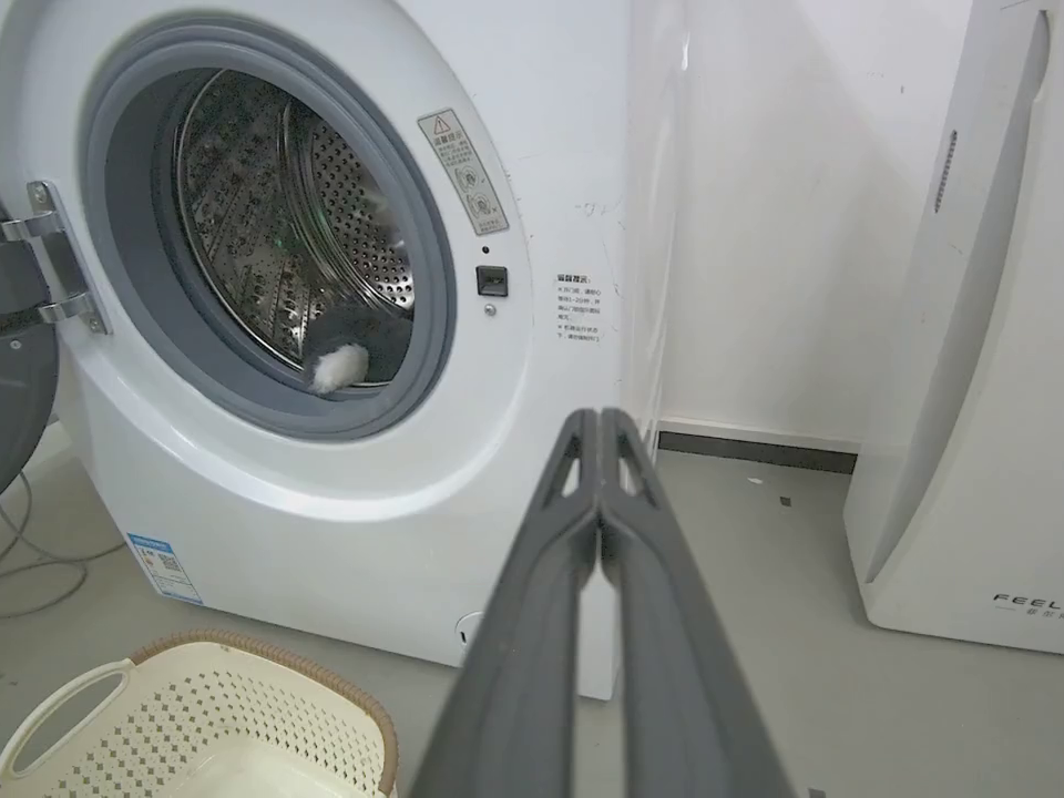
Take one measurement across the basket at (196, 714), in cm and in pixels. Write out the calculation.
Actual size: about 29.5 cm
Edges: (30, 714), (387, 714)
Size in pixels = 387 - 30 = 357 px
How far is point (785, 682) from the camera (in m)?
0.640
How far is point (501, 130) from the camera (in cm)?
32.6
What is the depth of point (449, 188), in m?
0.372
